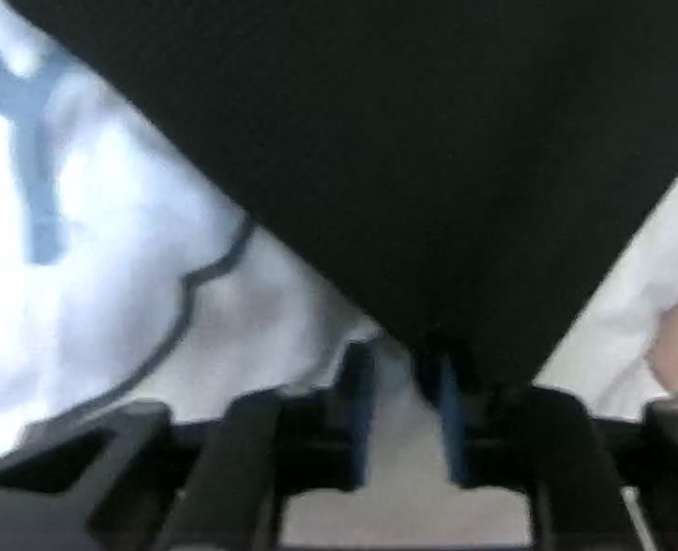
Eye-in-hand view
I'm trying to tell which is farther from the camera, the point at [423, 226] or the point at [87, 98]. -> The point at [423, 226].
Say the depth of the point at [49, 46]. Report lengths in cm. -> Approx. 11.3 centimetres.
What's the depth to the point at [272, 346], in cm? -> Approx. 14.3 centimetres.
From the camera, how far is the point at [331, 93], in cm? -> Approx. 13.8 centimetres.
Give me the depth of the point at [564, 472]. Report lengths in cm. -> Approx. 7.8 centimetres.
What distance is the point at [441, 126] from the camera at, in cm? -> Approx. 15.4 centimetres.
Checking: how far is the point at [331, 93] from the point at [49, 46], in cm? -> Approx. 5.8 centimetres.
Distance from the point at [564, 472] to the point at [441, 126], in cm? -> Approx. 9.6 centimetres.
